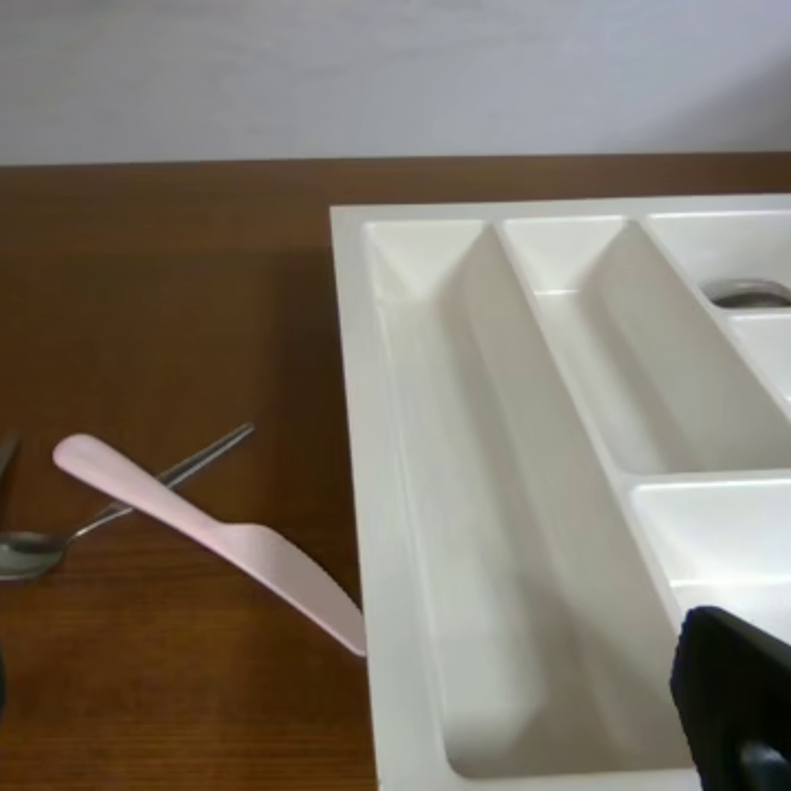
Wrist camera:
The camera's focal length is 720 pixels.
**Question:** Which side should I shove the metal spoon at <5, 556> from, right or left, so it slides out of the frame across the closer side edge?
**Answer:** right

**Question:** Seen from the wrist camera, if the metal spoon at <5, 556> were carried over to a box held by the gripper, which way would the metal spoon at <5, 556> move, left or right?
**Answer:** right

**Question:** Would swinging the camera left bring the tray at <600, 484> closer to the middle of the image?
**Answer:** no

